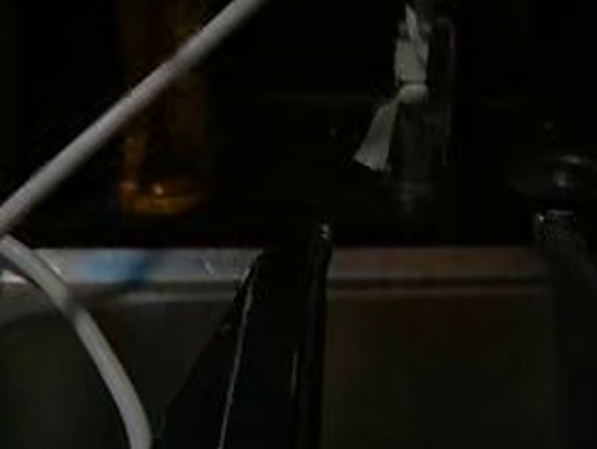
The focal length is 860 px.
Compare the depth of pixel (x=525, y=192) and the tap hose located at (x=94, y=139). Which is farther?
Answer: pixel (x=525, y=192)
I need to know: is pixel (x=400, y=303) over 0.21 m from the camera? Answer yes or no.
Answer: yes
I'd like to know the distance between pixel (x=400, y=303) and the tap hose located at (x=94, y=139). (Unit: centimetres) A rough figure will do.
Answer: roughly 19 cm
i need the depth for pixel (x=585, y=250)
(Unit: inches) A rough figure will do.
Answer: roughly 4 in
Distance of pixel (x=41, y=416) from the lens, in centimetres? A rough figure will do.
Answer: roughly 45 cm
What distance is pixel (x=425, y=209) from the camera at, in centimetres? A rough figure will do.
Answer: roughly 52 cm
